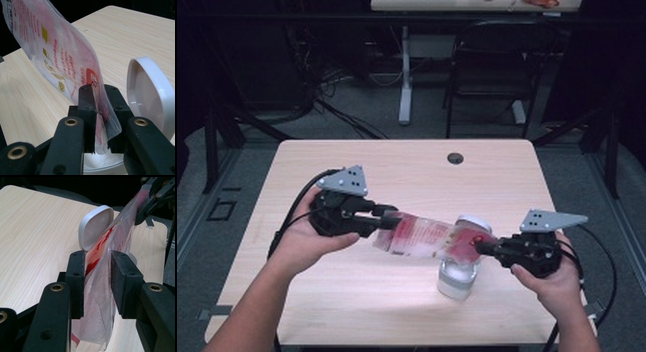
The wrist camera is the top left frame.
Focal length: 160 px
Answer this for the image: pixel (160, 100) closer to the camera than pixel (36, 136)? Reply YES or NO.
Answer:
YES
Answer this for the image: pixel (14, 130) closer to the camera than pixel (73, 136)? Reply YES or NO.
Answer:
NO
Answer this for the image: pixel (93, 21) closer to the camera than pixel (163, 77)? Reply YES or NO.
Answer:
NO
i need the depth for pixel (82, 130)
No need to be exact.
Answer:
64 mm
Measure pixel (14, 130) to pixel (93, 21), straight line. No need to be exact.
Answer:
493 mm
